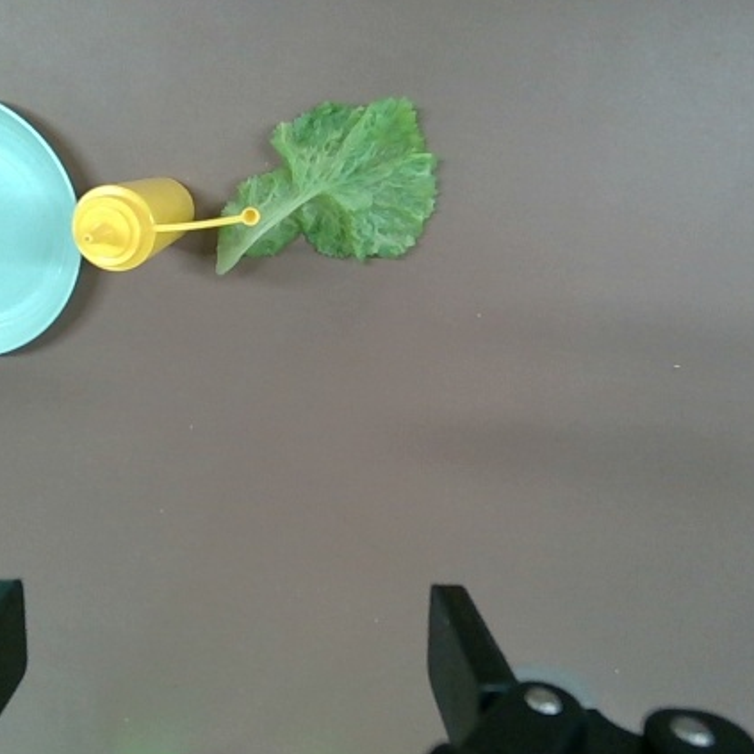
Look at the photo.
How far should I advance the hand so its fingertips are level with the green lettuce leaf?
(A) 0.07 metres
(B) 0.34 metres
(C) 0.15 metres
B
Compute the x-y correction (tool frame, no approach) needed to point the gripper at the yellow squeeze bottle.
(A) left 0.07 metres, then down 0.10 metres
(B) right 0.07 metres, then down 0.10 metres
(C) right 0.07 metres, then up 0.10 metres
(D) left 0.07 metres, then up 0.10 metres
D
Does the TCP fall short of the yellow squeeze bottle after 0.1 metres along its heading?
(A) No
(B) Yes
B
Sideways and up-down adjustment to point the claw at the green lettuce leaf?
(A) left 0.06 metres, then down 0.14 metres
(B) right 0.06 metres, then down 0.14 metres
(C) left 0.06 metres, then up 0.14 metres
(D) right 0.06 metres, then up 0.14 metres
D
